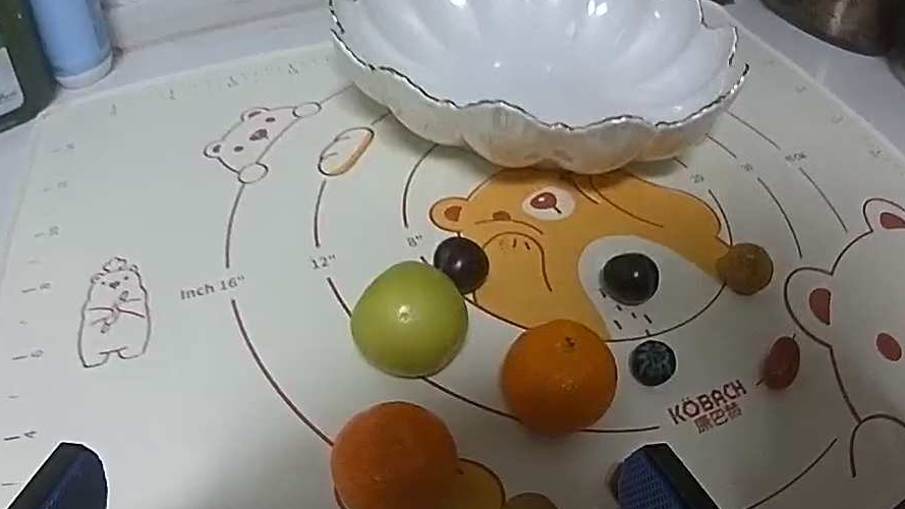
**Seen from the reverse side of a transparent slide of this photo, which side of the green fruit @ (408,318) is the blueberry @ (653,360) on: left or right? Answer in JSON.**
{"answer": "left"}

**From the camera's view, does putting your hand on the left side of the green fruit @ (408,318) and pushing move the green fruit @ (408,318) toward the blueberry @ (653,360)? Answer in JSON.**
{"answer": "yes"}

